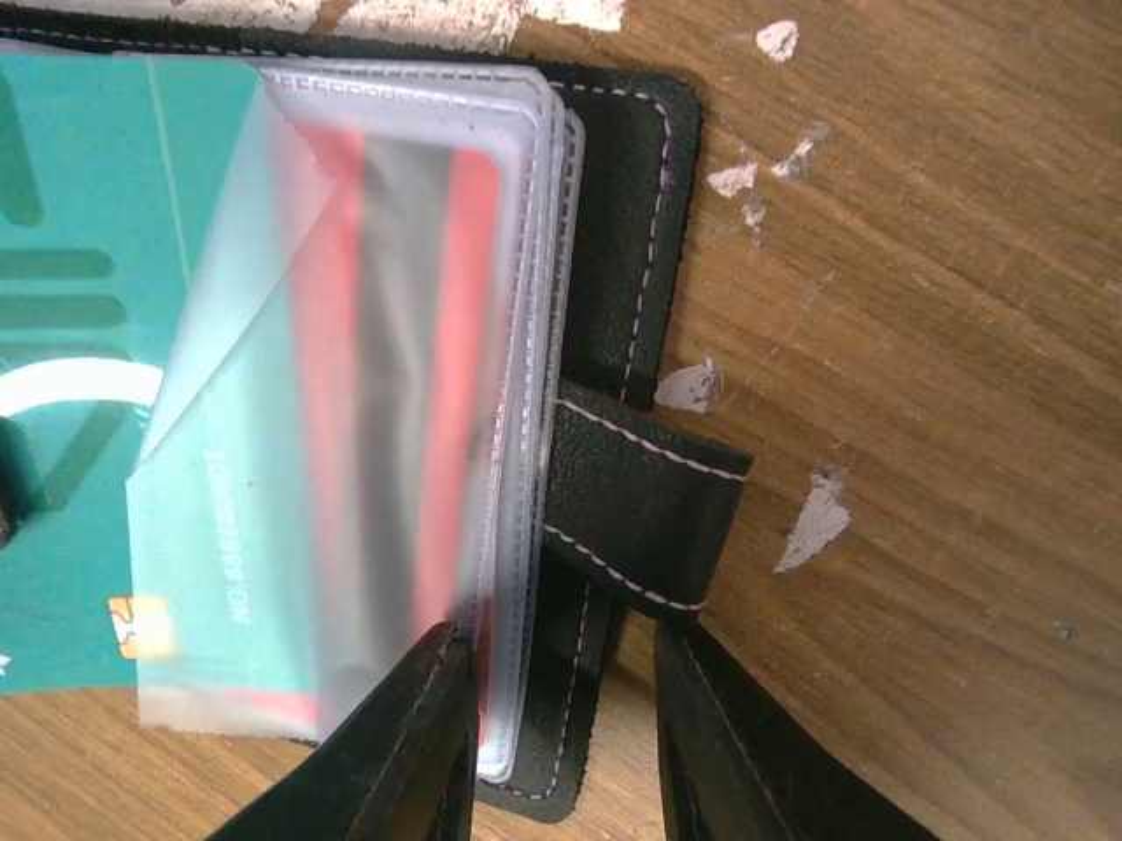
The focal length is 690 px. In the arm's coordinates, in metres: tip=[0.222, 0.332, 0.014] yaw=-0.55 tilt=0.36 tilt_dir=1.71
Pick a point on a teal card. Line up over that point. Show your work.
Teal card: at (114, 144)
Spot straight below the gripper: (567, 657)
Gap right in the image ≈ -0.047 m
Gap up in the image ≈ 0.067 m
Image right, in the arm's axes = (cos(yaw), sin(yaw)) = (cos(-0.55), sin(-0.55)) = (0.853, -0.523)
Image up, in the arm's axes = (-sin(yaw), cos(yaw)) = (0.523, 0.853)
Move = gap right * image right + gap up * image up = -0.047 * (0.853, -0.523) + 0.067 * (0.523, 0.853) = (-0.005, 0.082) m
New position = tip + move = (0.222, 0.332) + (-0.005, 0.082) = (0.217, 0.414) m
Distance to move = sqrt((-0.005)^2 + 0.082^2) = 0.082 m
Lined up before the move (within 0.02 m)? 0.082 >= 0.02, so no
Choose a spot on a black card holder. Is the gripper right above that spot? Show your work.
Black card holder: at (640, 118)
Spot straight below the gripper: (567, 657)
Gap right in the image ≈ 0.010 m
Gap up in the image ≈ 0.070 m
Image right, in the arm's axes = (cos(yaw), sin(yaw)) = (cos(-0.55), sin(-0.55)) = (0.853, -0.523)
Image up, in the arm's axes = (-sin(yaw), cos(yaw)) = (0.523, 0.853)
Move = gap right * image right + gap up * image up = 0.010 * (0.853, -0.523) + 0.070 * (0.523, 0.853) = (0.045, 0.054) m
New position = tip + move = (0.222, 0.332) + (0.045, 0.054) = (0.267, 0.386) m
Distance to move = sqrt(0.045^2 + 0.054^2) = 0.070 m
Lined up (within 0.02 m)? 0.070 >= 0.02, so no
